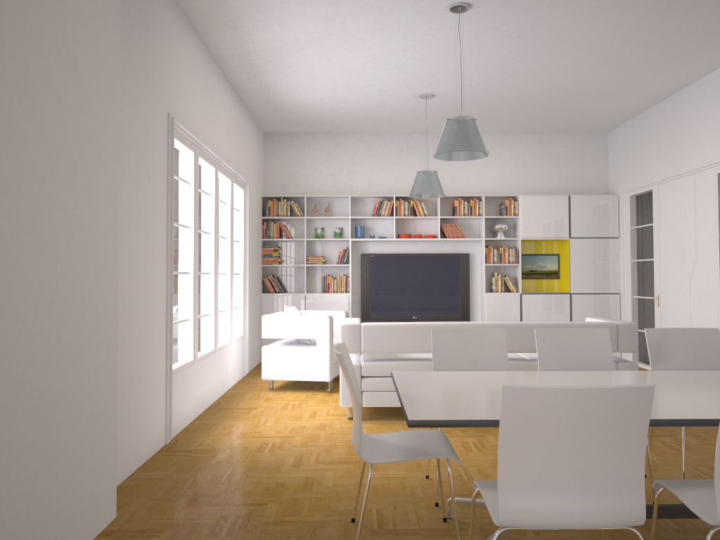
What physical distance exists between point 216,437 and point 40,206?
2.90m

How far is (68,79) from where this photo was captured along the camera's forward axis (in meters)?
2.76

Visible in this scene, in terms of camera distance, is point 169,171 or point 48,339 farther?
point 169,171

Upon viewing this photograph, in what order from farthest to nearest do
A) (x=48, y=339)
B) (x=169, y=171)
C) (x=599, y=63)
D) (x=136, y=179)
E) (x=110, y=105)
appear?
1. (x=599, y=63)
2. (x=169, y=171)
3. (x=136, y=179)
4. (x=110, y=105)
5. (x=48, y=339)

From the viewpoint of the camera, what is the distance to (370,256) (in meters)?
9.51

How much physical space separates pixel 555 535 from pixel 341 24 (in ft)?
14.4

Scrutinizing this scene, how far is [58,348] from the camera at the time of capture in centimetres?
266

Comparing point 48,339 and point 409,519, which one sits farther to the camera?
point 409,519

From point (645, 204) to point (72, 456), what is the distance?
8.57 m

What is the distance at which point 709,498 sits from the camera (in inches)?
87.1

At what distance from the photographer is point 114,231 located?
327 centimetres

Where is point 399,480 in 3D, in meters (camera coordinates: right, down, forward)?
(0.24, 1.38, 3.86)

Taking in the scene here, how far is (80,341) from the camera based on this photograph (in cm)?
287

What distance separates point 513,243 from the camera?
9602 millimetres

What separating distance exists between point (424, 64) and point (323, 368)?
3.42 meters

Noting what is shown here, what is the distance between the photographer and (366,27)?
5593 millimetres

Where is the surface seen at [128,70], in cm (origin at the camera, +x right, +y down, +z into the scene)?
(-148, -119, 397)

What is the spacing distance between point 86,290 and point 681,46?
587 cm

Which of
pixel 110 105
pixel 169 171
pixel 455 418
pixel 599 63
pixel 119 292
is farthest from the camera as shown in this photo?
pixel 599 63

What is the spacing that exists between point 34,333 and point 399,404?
3532 millimetres

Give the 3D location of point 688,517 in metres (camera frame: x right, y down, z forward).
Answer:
(1.54, 1.22, 2.92)

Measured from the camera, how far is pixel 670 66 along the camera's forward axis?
6668 millimetres

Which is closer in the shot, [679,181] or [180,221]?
[180,221]
